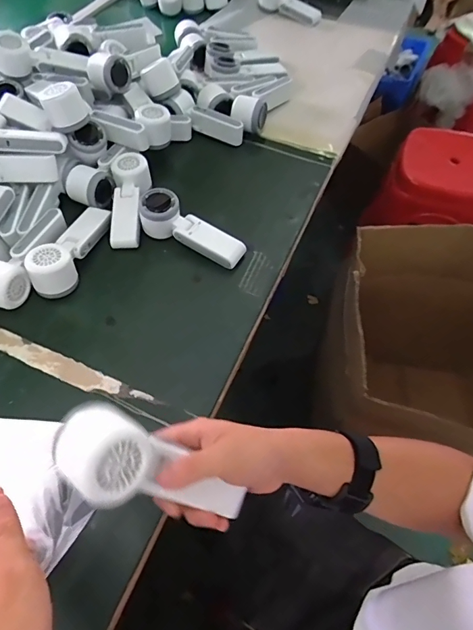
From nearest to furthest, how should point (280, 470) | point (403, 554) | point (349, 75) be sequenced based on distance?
point (280, 470), point (403, 554), point (349, 75)

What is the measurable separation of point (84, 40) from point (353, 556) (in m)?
0.936

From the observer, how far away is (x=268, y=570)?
0.535 m

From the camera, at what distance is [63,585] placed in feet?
1.361

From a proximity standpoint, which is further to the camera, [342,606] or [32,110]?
[32,110]

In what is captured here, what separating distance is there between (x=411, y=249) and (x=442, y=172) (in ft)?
0.849

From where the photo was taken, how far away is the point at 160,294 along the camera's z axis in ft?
1.909

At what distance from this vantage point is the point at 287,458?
0.384 m

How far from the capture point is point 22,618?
0.268 meters

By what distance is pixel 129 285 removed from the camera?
22.90 inches

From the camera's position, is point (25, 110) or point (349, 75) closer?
point (25, 110)

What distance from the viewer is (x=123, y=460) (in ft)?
0.972

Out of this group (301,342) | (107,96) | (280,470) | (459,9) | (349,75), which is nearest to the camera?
(280,470)

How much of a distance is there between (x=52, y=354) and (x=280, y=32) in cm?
92.0

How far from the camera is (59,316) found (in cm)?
54.7

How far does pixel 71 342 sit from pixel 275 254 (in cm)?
31.2

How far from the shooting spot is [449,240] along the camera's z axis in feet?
2.891

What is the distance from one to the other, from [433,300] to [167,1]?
3.326 feet

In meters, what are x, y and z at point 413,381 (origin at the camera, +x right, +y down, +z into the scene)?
(0.556, 0.206, 1.313)

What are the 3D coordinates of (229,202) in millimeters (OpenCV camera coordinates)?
(-13, -194, 694)

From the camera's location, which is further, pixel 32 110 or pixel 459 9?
pixel 459 9

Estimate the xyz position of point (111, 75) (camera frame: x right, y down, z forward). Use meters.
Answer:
(-0.211, -0.404, 0.671)

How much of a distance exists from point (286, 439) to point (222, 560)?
257 millimetres
